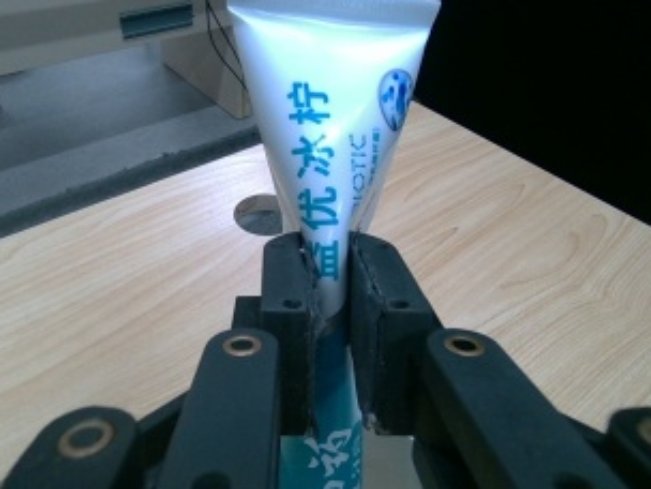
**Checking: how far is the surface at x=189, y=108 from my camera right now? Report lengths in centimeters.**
Approx. 165.7 centimeters.

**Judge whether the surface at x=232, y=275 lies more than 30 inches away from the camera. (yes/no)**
No.

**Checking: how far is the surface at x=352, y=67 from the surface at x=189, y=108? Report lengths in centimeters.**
Approx. 170.6 centimeters.

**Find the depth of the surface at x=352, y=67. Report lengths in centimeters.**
Approx. 9.4 centimeters.

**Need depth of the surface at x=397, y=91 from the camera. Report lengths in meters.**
Approx. 0.098 meters.

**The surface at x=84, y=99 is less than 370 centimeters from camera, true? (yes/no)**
Yes.

